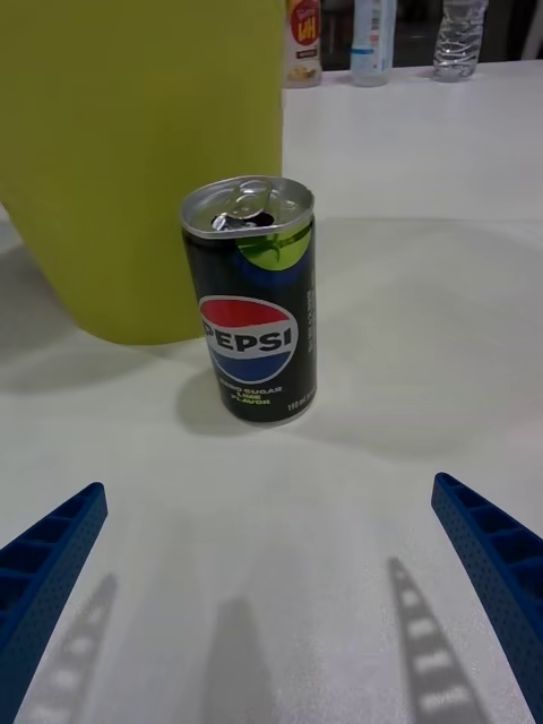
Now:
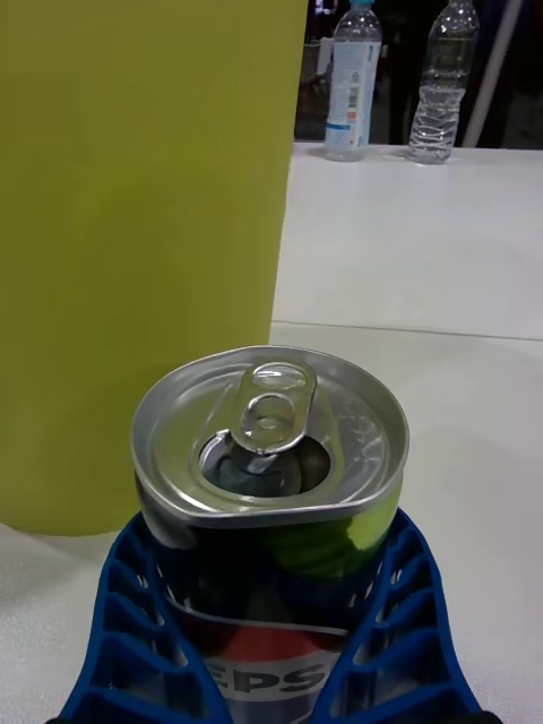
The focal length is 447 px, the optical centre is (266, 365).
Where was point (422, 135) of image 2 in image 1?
[446, 52]
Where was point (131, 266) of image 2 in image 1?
[180, 138]
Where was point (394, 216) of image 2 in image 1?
[407, 133]
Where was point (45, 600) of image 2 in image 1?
[135, 372]
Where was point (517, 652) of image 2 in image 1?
[431, 390]
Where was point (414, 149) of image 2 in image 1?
[438, 68]
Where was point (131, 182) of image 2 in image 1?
[178, 84]
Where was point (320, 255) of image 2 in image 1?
[335, 168]
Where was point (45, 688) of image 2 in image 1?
[140, 407]
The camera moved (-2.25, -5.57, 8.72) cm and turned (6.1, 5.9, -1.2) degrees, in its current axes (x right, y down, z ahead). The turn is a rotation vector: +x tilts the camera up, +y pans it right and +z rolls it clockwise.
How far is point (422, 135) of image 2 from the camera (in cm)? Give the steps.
Match in image 1: (446, 52)
Lens distortion: too large to triangulate
Depth ≈ 66.1 cm
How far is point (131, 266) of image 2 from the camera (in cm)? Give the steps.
Match in image 1: (180, 138)
Lens distortion: small
Without the rotation = (180, 138) rotated by (-6.1, -5.9, 1.2) degrees = (141, 188)
Disparity in y = 188 − 266 = -78 px
Pixels from centre = 188 − 365 = -177 px
Depth = (focal length × move down − pixels from centre × move ahead) ÷ disparity = (447 × (-5.57) − (-177) × 8.72) ÷ (-78) = (-2489.79 − (-1543.44)) ÷ (-78) = -946.35 ÷ (-78) = 12.1 cm
